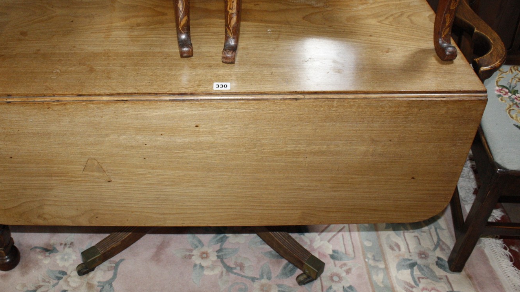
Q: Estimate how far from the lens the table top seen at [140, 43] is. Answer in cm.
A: About 138.9 cm
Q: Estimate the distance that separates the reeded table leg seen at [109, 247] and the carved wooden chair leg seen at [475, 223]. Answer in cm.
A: About 87.9 cm
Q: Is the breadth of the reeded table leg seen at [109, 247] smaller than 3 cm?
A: Nope
